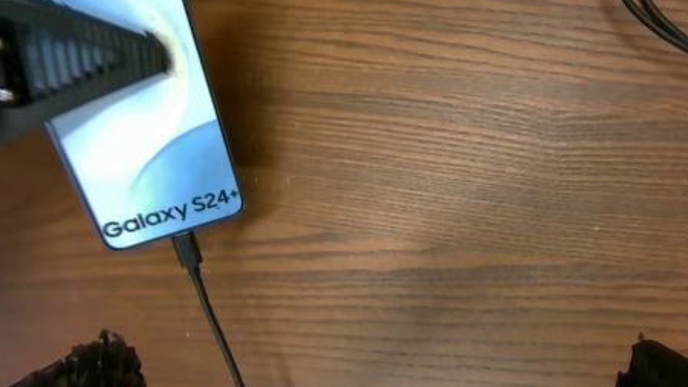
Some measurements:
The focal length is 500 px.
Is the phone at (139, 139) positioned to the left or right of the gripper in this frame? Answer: left
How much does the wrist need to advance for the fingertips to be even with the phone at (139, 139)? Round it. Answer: around 16 centimetres
